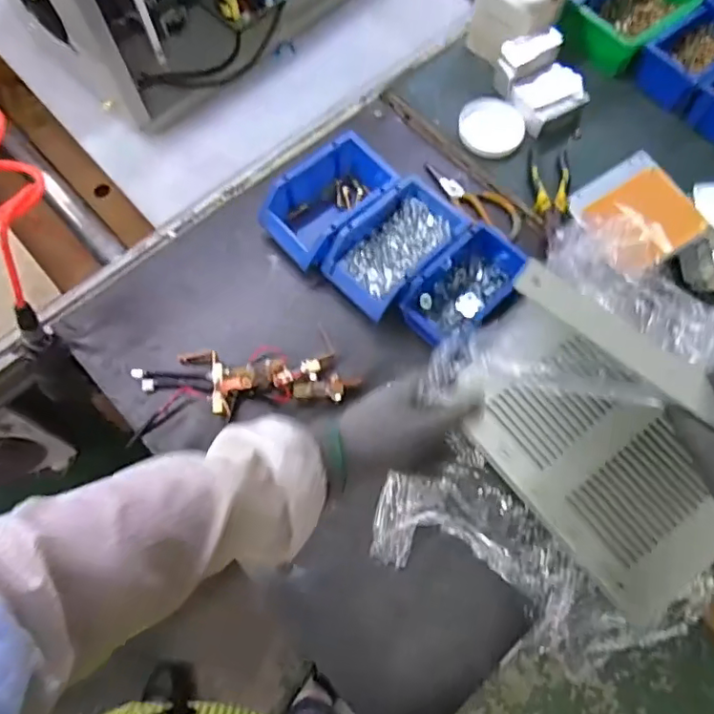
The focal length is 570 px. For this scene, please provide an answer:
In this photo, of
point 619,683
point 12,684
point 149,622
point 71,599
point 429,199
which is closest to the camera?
point 12,684

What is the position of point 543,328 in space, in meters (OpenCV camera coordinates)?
(0.221, -0.033, 0.675)

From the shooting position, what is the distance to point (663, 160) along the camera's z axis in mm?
907

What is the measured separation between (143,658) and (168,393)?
85.6 cm

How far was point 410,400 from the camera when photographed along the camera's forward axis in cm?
46.3

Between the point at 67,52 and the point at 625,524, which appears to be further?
the point at 67,52

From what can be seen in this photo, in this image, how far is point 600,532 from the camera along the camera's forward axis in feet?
2.02

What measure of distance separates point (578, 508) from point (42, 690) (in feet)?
1.72

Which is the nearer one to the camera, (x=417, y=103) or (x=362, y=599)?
(x=362, y=599)

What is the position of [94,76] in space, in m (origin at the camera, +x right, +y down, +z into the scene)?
(-0.383, -0.408, 0.831)

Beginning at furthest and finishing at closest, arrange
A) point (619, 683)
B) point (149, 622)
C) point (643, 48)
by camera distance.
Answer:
point (619, 683) → point (643, 48) → point (149, 622)

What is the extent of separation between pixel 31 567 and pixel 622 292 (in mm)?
624

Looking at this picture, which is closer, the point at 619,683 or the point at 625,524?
the point at 625,524

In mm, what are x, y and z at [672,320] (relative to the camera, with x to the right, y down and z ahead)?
(351, -41, 634)

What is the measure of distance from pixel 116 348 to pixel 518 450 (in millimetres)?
540

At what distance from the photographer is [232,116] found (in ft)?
3.00

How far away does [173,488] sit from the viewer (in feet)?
1.15

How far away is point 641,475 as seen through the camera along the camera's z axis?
2.050 feet

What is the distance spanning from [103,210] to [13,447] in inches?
21.46

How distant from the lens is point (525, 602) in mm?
645

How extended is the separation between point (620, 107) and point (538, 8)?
225mm

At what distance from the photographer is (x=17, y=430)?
1.18 meters

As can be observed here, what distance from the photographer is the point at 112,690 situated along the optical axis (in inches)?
48.79
